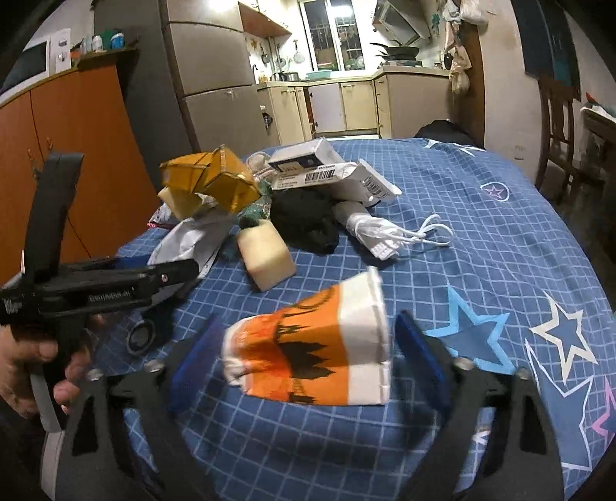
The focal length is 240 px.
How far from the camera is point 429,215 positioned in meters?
0.199

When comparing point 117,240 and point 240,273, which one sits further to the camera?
point 117,240

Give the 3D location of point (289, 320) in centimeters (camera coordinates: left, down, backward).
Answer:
(1.0, 3.1, -10.9)

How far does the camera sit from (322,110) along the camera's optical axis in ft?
8.570

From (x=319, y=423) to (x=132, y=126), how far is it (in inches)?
45.20

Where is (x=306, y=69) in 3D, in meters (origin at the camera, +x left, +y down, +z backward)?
(0.055, -2.596, -2.554)

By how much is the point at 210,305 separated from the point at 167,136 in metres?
0.881

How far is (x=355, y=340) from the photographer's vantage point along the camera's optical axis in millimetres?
97

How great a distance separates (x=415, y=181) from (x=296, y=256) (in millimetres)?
181

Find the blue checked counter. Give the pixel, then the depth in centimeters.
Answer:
(501, 231), 16.4 centimeters

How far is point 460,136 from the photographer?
1.016 metres

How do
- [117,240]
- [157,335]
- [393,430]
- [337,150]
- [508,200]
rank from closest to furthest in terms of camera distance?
1. [393,430]
2. [157,335]
3. [508,200]
4. [337,150]
5. [117,240]

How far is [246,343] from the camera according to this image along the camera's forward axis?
0.363ft

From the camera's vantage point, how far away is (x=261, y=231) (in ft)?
0.559

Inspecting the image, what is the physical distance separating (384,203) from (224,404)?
21.6cm

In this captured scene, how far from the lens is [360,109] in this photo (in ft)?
8.192

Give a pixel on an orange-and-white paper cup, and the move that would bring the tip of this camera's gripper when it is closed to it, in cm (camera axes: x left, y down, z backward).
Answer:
(308,347), offset (0.2, 0.6, 2.6)

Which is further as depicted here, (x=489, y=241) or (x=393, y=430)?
(x=489, y=241)

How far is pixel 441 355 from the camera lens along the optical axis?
7.3cm
